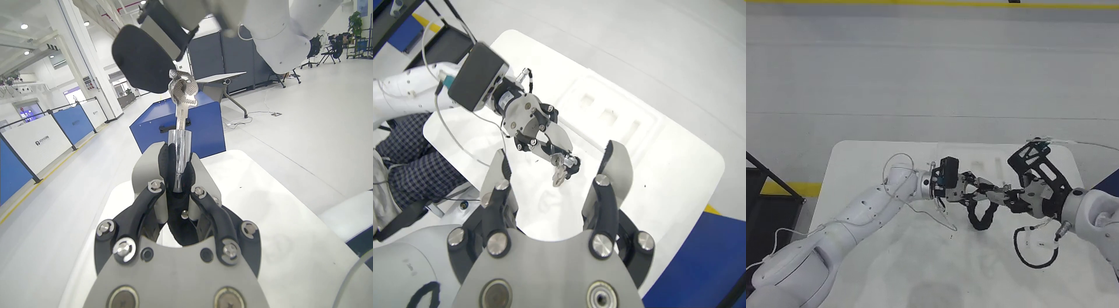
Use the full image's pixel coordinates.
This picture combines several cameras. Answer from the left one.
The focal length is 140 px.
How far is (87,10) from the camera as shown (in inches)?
164.87

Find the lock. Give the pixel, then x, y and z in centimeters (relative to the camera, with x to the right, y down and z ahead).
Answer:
(180, 145), at (0.1, -0.9, 11.2)

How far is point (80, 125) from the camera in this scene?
4319 millimetres

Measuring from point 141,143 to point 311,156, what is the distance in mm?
1567

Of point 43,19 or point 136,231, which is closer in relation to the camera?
point 136,231

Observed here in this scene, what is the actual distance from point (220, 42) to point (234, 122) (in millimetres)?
2432

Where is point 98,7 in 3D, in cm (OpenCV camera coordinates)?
(-297.7, -557.5, 471.2)

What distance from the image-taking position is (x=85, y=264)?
0.32 metres

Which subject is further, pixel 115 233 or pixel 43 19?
pixel 43 19

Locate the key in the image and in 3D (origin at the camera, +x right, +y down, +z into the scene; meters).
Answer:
(183, 94), at (0.004, -0.050, 0.113)

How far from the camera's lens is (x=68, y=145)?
3.66m

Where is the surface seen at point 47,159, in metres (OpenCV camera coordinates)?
(-2.928, 0.063, 2.988)

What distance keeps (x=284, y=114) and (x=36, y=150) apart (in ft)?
15.55

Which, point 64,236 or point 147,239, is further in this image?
point 64,236

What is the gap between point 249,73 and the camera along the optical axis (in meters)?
3.79

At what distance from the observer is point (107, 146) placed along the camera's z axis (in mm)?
3286

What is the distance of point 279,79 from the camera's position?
3.54 meters

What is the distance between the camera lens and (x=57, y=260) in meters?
1.05

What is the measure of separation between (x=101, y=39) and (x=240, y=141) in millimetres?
7427
